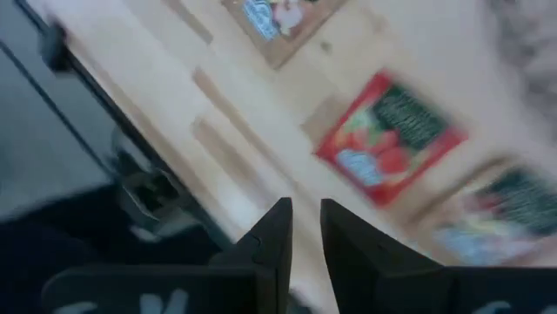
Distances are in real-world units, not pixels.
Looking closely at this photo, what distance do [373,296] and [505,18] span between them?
16.0cm

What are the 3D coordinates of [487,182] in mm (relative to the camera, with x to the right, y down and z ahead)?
(125, 14, 168)

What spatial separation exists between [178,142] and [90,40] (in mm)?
146

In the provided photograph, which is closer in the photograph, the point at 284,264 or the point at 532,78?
the point at 284,264

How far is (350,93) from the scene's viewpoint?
190mm

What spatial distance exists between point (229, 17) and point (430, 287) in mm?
222

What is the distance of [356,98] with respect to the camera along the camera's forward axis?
0.19 metres

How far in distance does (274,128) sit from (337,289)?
0.16 meters

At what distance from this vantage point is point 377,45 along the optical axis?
17.4cm

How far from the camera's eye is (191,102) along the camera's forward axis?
25.7 cm

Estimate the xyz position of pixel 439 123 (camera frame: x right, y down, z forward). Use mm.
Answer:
(97, -22, 171)

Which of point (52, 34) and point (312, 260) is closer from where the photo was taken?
point (312, 260)

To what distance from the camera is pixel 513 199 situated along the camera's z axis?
164 millimetres

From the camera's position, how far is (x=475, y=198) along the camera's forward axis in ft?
0.57

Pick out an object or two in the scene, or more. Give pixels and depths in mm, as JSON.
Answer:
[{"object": "red sachet", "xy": [391, 140], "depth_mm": 186}]

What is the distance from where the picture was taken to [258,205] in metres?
0.26

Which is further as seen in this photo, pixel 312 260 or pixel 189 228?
pixel 189 228

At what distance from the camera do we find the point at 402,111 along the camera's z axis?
178 mm
